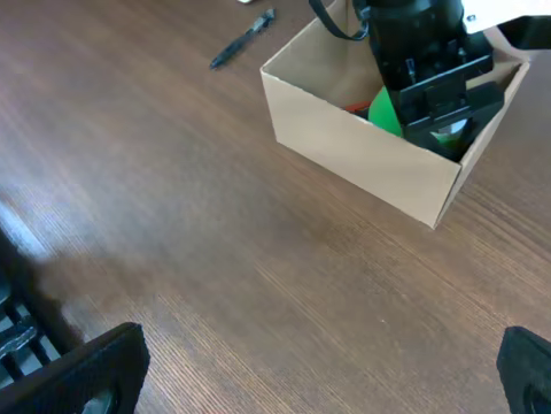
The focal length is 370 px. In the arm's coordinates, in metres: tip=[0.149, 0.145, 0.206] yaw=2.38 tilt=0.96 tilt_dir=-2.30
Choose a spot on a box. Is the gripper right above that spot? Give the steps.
Box: pixel (320, 75)
Going straight down, the gripper lands at: (336, 397)
Offset right in the picture ≈ -0.015 m
Offset up in the picture ≈ 0.313 m
Picture right, in the arm's axes = (cos(yaw), sin(yaw)) = (cos(2.38), sin(2.38)) = (-0.724, 0.690)
Picture up, in the arm's axes = (-sin(yaw), cos(yaw)) = (-0.690, -0.724)
Move = offset right * picture right + offset up * picture up = -0.015 * (-0.724, 0.690) + 0.313 * (-0.690, -0.724) = (-0.205, -0.237) m
New position = tip + move = (0.149, 0.145) + (-0.205, -0.237) = (-0.056, -0.092) m
Length of the move = sqrt((-0.205)^2 + (-0.237)^2) = 0.313 m
Lined up (within 0.02 m)? 0.313 >= 0.02, so no
